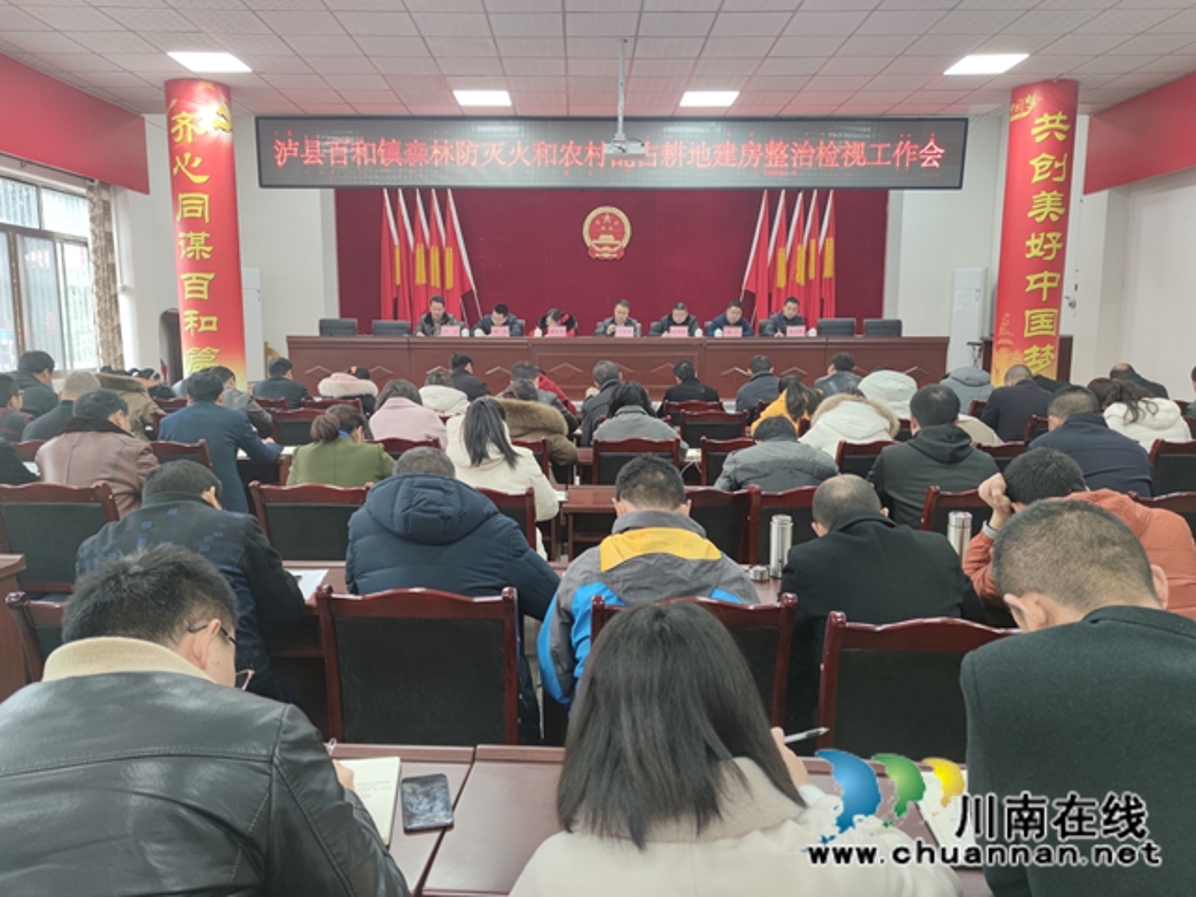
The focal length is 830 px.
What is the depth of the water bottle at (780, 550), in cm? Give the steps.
Opposite edges: (781, 514), (779, 578)
True size ≈ 20.3 cm
Apparent size = √((781 - 779)² + (578 - 514)²) = 64 px
Distance from the camera = focal length · true size / apparent size = 830 · 20.3 / 64 = 263.3 cm
